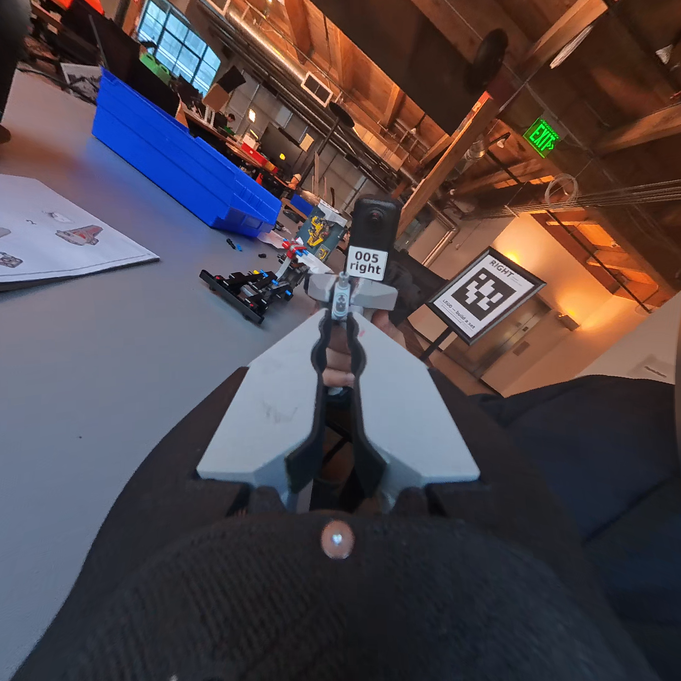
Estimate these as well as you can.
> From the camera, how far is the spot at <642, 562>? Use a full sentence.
The spot at <642, 562> is at a depth of 164 millimetres.
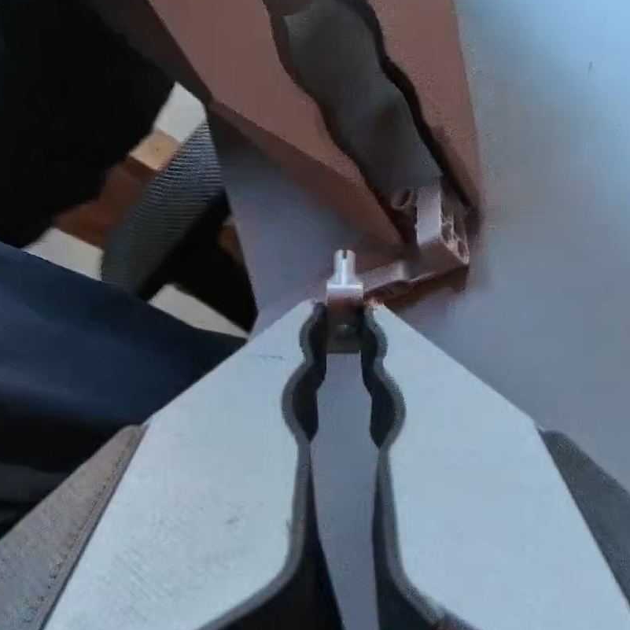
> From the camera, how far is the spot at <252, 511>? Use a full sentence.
The spot at <252, 511> is at a depth of 80 millimetres.
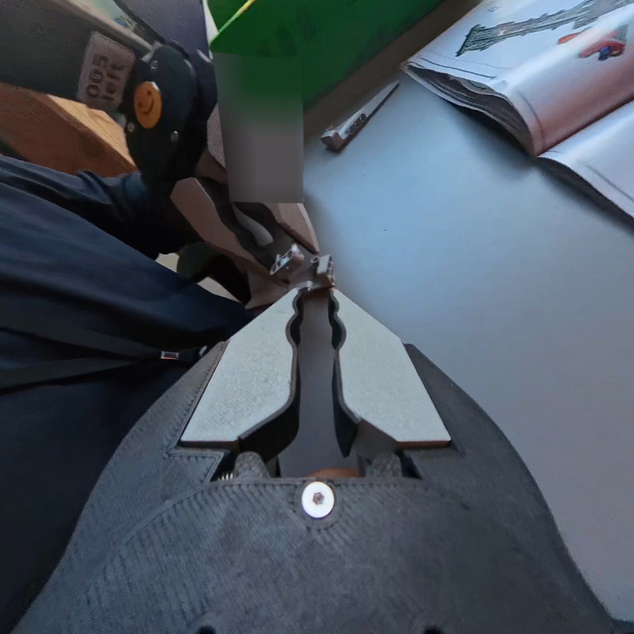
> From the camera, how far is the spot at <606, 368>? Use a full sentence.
The spot at <606, 368> is at a depth of 113 millimetres.
